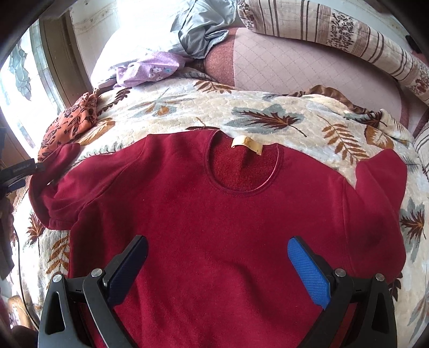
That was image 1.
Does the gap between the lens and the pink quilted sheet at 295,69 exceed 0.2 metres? yes
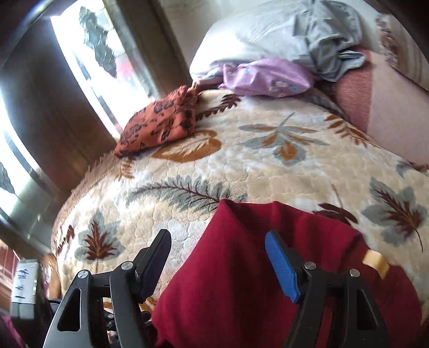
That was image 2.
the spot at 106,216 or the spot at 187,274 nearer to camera spot at 187,274
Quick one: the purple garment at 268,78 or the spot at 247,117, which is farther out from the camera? spot at 247,117
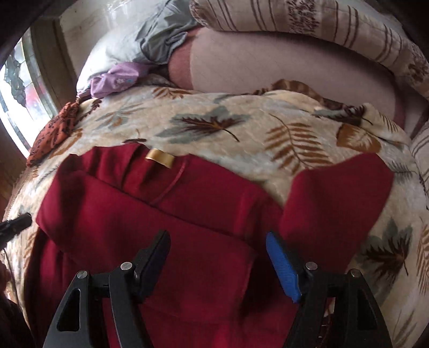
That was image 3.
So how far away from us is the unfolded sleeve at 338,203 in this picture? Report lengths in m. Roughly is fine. 0.16
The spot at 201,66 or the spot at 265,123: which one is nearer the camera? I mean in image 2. spot at 265,123
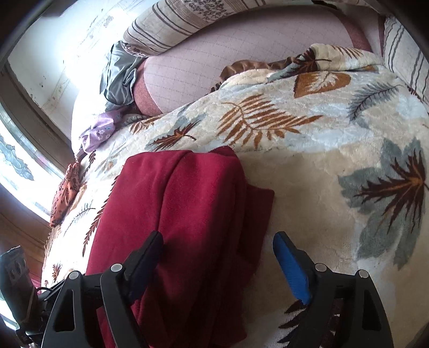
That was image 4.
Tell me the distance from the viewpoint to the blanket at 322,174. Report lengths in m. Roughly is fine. 0.14
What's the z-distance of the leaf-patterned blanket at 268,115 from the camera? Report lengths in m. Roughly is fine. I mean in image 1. 0.31
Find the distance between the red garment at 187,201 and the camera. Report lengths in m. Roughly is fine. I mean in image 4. 0.14
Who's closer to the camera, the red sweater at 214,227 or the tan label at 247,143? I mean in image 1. red sweater
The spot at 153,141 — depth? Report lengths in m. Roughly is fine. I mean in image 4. 0.36
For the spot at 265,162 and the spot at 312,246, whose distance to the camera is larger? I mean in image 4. spot at 265,162
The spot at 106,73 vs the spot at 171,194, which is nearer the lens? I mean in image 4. spot at 171,194
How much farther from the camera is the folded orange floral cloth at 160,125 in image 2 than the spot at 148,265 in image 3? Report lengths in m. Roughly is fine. 0.29
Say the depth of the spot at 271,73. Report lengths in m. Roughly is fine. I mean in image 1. 0.36
